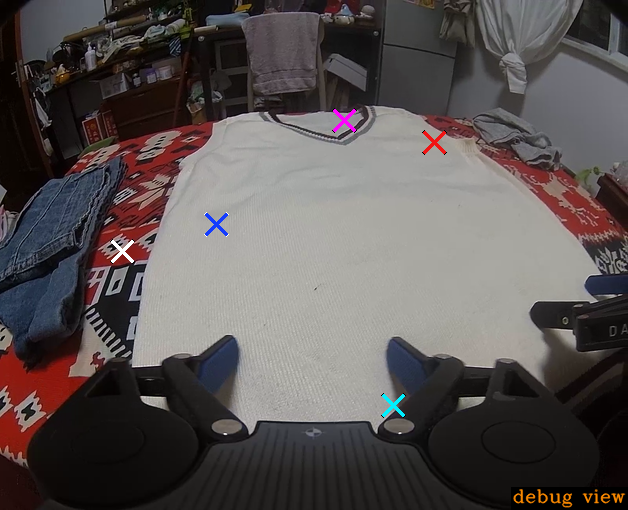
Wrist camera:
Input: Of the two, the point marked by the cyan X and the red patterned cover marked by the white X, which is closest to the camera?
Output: the point marked by the cyan X
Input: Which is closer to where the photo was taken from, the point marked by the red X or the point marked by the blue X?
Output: the point marked by the blue X
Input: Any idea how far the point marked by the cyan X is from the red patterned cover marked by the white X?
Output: 253 mm
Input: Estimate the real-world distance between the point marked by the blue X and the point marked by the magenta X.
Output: 327 mm
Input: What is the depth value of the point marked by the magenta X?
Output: 444 mm
